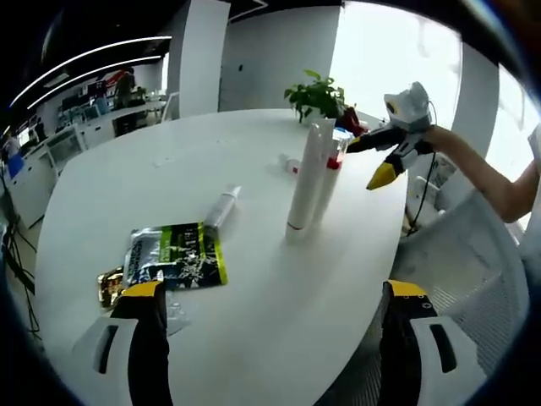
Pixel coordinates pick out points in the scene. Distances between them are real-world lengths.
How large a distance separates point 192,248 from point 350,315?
9.52 inches

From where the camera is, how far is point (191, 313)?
0.549ft

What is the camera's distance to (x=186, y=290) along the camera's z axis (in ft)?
0.622

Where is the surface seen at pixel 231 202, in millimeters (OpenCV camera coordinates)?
(-74, -1, 301)

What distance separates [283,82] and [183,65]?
5.204 feet

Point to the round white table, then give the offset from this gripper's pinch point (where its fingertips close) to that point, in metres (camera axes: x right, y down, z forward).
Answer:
(127, 169), offset (-0.434, -0.151, 0.269)

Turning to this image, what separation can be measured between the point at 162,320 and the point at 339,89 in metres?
1.225

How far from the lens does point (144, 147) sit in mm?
526

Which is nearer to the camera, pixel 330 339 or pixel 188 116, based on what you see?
pixel 330 339

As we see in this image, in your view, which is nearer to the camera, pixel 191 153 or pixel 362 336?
pixel 362 336

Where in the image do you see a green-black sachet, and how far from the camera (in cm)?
(177, 258), 22.1 cm

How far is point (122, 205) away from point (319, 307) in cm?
41.4

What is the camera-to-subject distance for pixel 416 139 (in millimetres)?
201

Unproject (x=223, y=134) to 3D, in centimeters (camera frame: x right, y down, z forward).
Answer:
(-20.8, -28.5, 68.0)

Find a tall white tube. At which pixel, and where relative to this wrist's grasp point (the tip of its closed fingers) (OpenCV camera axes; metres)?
[304, 178], offset (0.039, -0.080, 0.084)

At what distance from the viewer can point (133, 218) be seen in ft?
0.860

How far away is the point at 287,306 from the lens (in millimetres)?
195

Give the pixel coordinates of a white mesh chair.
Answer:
[473,279]

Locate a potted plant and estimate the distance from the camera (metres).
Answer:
[317, 95], 0.830 metres

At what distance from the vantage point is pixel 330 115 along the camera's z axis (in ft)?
2.900

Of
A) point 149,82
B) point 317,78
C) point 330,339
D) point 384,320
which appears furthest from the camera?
point 149,82

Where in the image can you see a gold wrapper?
(110, 288)

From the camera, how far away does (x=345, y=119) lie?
2.944ft
